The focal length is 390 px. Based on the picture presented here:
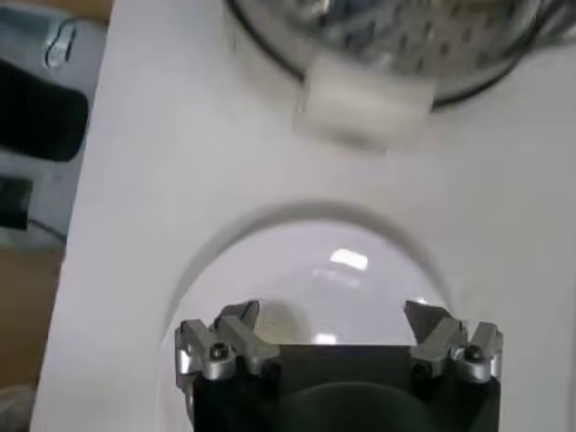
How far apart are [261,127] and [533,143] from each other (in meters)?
0.332

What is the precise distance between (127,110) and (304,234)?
0.236m

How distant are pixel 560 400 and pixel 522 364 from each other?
6.5 cm

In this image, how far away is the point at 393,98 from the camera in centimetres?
23.8

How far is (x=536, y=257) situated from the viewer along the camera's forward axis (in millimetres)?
441

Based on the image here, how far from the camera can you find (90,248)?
0.419m

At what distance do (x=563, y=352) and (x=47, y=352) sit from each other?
579mm

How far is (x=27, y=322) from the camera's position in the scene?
1.081 meters

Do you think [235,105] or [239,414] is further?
[235,105]

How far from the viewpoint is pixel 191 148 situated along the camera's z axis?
430mm

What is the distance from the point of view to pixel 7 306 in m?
1.080

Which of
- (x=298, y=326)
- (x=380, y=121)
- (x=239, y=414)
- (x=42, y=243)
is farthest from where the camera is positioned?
(x=42, y=243)

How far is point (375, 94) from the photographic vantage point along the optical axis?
0.236 metres

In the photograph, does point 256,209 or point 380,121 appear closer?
point 380,121

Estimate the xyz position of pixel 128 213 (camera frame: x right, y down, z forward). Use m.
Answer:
(-0.170, -0.003, 0.423)

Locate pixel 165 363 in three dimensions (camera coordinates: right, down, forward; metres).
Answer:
(-0.123, 0.149, 0.397)

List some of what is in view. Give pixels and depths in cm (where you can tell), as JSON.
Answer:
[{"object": "steamer", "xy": [392, 35]}, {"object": "plate", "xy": [323, 254], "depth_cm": 41.4}]

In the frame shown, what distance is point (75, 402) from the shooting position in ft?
1.332
